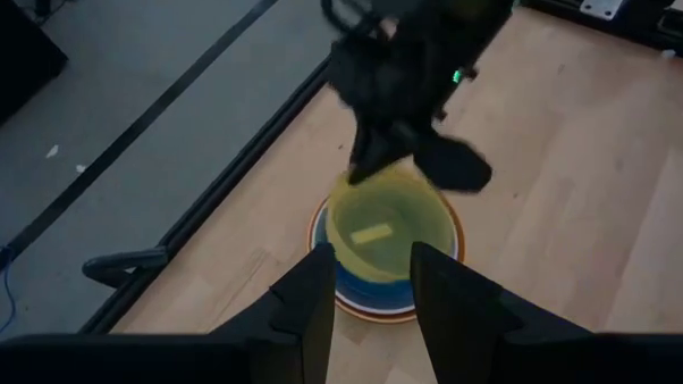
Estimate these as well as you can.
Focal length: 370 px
<question>Depth ordering question: point 314,99 in front of point 194,174 relative to the camera?
(A) No (B) Yes</question>
<answer>B</answer>
<question>is point 93,163 nearer to camera compared to point 561,244
(A) No (B) Yes</question>
<answer>A</answer>
<question>How much larger is the depth of point 24,206 than that of point 673,294?
(A) 47 centimeters (B) 92 centimeters (C) 24 centimeters (D) 12 centimeters</question>
<answer>B</answer>
<question>distance from camera to point 537,75?
(A) 106 centimeters (B) 58 centimeters</question>
<answer>B</answer>
